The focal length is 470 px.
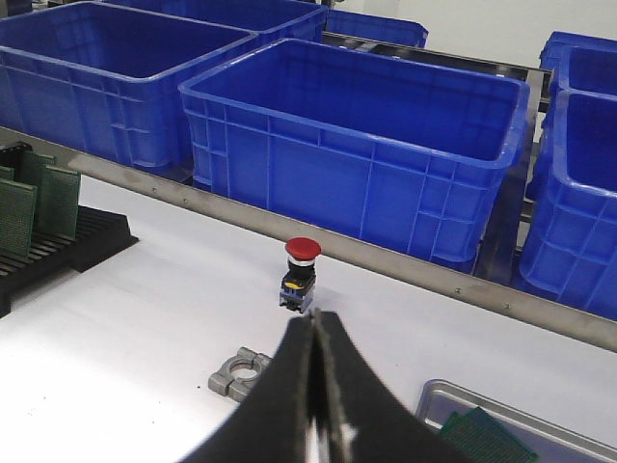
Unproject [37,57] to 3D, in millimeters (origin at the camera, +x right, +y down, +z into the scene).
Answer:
(-397, -241, 707)

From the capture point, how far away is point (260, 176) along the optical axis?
0.646m

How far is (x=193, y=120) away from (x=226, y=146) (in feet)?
0.187

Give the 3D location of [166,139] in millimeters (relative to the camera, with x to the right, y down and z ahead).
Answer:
(-212, -123, 725)

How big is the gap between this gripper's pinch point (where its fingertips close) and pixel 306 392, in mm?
36

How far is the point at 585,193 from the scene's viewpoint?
475mm

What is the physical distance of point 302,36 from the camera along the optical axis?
3.362 ft

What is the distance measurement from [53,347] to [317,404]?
1.402 ft

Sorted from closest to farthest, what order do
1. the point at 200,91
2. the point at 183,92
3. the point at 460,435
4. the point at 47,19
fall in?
the point at 460,435
the point at 183,92
the point at 200,91
the point at 47,19

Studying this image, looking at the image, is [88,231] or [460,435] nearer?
[460,435]

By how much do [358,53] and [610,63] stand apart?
0.525 m

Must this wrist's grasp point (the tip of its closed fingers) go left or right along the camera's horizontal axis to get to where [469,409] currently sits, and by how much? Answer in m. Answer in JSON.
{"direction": "right", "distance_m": 0.144}

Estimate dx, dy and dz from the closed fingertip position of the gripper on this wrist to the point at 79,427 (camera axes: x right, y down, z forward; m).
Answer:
(-0.178, 0.129, 0.255)

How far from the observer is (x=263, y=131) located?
602mm

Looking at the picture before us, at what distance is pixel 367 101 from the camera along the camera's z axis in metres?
0.845

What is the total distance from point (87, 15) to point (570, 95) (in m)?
0.936

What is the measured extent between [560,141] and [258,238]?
1.301ft

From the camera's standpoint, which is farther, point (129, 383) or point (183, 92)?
point (183, 92)

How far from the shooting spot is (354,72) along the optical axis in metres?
0.834

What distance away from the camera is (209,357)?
0.454 meters

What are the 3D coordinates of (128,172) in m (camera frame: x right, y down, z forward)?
(-0.275, -0.075, 0.741)

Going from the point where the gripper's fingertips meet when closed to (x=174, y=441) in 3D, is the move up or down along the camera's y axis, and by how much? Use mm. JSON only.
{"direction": "down", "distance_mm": 139}

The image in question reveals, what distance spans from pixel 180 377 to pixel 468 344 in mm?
298

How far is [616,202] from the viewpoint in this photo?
463mm

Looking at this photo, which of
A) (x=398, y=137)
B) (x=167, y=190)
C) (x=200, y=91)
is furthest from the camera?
(x=398, y=137)

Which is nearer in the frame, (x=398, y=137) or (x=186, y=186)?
(x=186, y=186)

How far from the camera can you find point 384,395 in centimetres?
7.8
